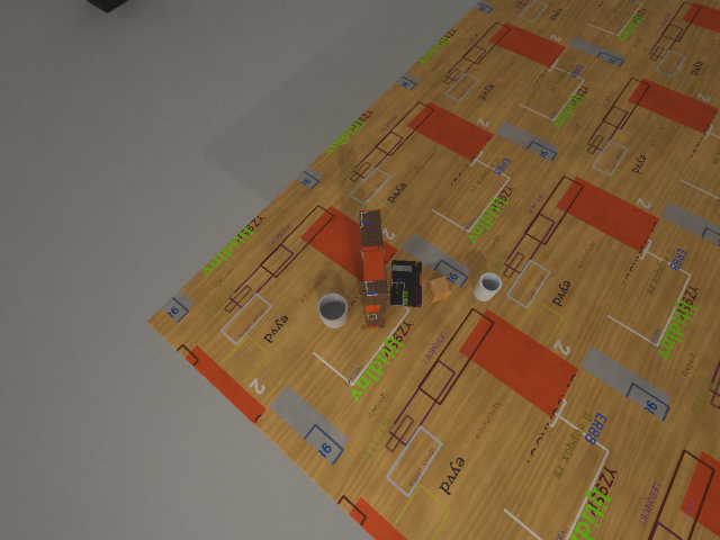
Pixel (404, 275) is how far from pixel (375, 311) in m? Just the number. 0.144
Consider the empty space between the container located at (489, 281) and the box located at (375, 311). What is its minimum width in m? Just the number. 0.157
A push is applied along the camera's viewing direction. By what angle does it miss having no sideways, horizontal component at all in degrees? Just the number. 24
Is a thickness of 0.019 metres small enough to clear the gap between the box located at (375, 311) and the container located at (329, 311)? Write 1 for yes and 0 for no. 1
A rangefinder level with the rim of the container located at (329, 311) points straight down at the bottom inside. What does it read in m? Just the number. 0.041
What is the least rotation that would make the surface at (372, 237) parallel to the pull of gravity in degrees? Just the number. 90
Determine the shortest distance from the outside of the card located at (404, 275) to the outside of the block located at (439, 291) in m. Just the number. 0.007
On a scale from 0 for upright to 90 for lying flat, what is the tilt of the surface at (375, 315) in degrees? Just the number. 0
